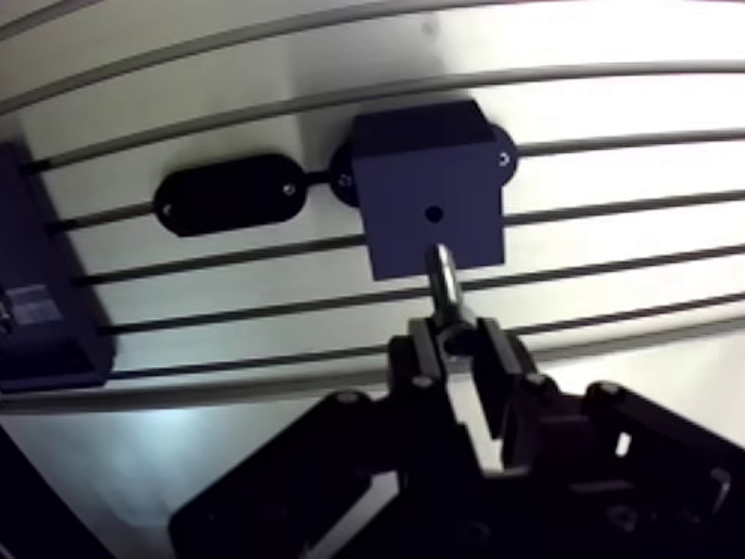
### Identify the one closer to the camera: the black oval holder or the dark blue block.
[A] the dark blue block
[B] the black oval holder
A

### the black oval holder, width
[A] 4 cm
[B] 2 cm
A

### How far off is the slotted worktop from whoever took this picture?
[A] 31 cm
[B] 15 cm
A

